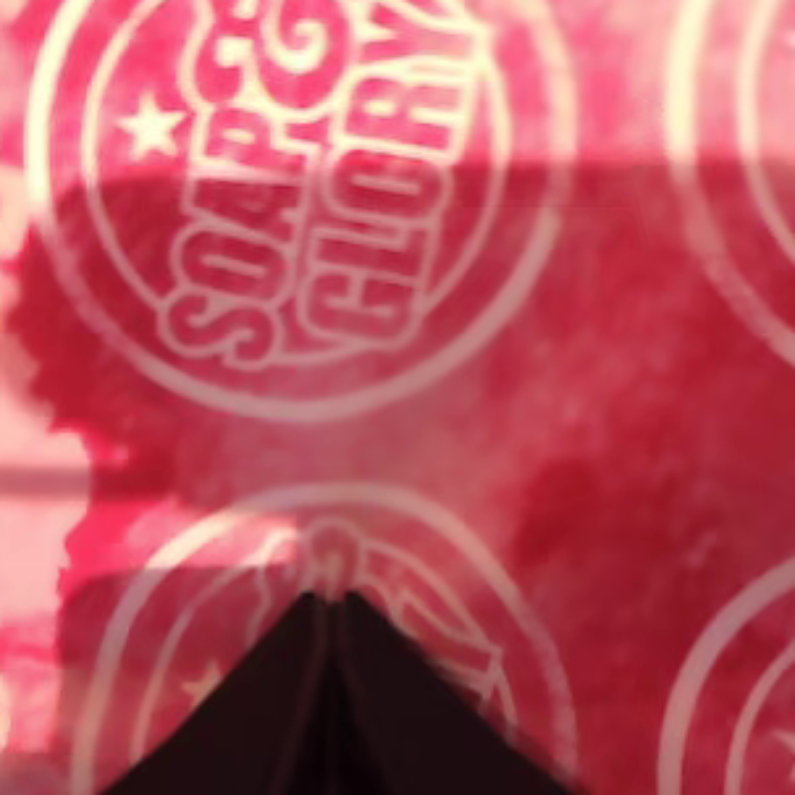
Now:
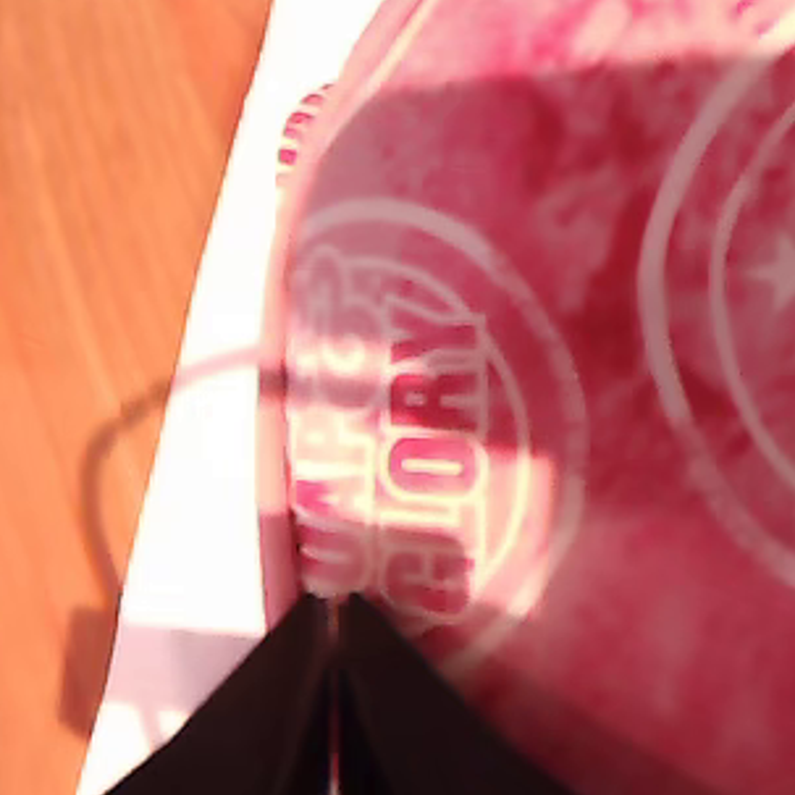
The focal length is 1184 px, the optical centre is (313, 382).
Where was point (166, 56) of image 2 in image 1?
out of view
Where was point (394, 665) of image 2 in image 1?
on the gripper
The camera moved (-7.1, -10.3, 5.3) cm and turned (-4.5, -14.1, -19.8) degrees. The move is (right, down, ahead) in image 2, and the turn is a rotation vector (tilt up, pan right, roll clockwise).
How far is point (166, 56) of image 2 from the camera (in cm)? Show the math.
Match in image 1: out of view, so can't triangulate
Estimated depth ≈ 20.0 cm
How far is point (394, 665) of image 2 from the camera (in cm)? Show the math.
Match in image 1: it moves with the camera, so can't triangulate
Estimated depth ≈ 11.1 cm
